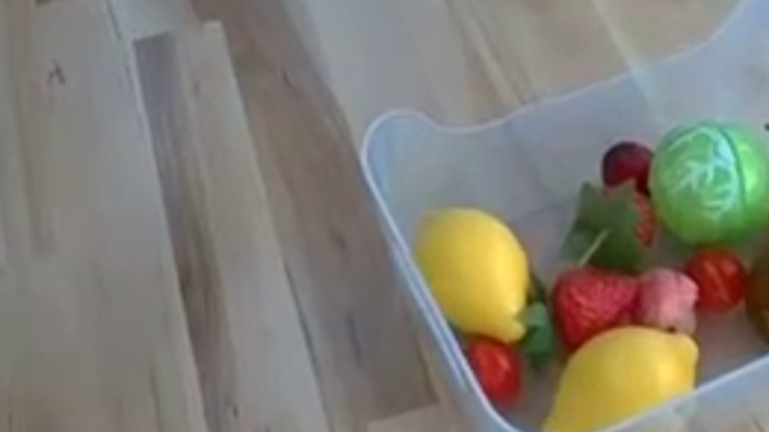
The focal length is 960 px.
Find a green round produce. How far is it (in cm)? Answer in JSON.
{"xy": [714, 167], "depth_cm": 36.2}
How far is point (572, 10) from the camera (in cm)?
47.4
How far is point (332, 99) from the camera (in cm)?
45.0
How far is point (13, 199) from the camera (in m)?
0.425
